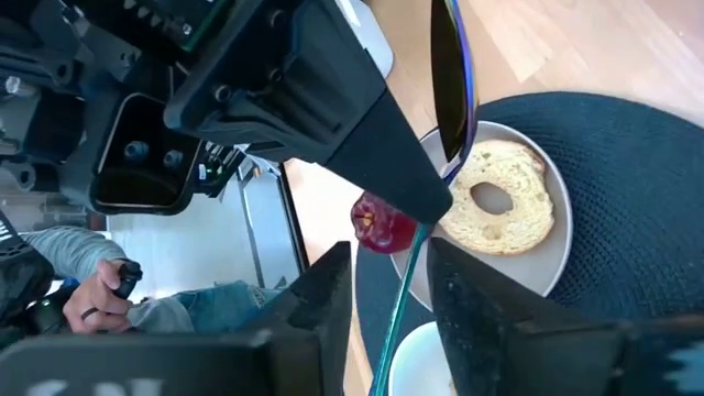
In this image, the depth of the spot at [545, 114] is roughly 30 cm.
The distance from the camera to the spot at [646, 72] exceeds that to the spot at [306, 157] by 14 cm.
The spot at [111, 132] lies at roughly 12 cm from the camera.
